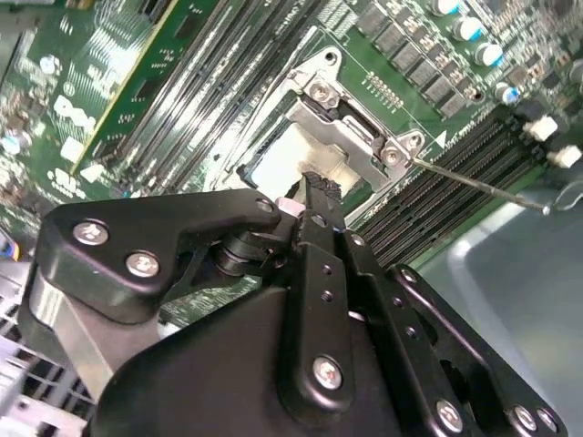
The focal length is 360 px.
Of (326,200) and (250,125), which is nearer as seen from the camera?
(326,200)

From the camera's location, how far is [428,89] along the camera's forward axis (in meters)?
0.155

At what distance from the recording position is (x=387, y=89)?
6.35 inches

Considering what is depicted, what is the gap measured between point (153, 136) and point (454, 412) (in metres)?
0.161

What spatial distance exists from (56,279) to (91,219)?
0.042ft

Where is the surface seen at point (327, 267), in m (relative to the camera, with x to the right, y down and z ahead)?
(0.010, 0.013, 0.094)

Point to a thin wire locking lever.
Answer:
[483,187]

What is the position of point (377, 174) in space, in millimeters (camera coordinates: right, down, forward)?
(41, -20, 167)

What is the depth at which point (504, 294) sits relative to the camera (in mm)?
166

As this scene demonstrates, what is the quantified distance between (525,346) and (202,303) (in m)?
0.176

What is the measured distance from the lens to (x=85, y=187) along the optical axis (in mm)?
192

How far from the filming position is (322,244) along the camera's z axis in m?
0.111

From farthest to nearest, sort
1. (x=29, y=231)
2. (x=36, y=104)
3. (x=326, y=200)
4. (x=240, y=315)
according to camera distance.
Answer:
(x=29, y=231) → (x=36, y=104) → (x=326, y=200) → (x=240, y=315)

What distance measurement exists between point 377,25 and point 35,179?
185mm

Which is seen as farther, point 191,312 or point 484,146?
point 191,312

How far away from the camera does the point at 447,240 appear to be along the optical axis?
20.2 centimetres

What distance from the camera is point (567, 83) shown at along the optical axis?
0.159m

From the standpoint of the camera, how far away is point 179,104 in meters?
0.165
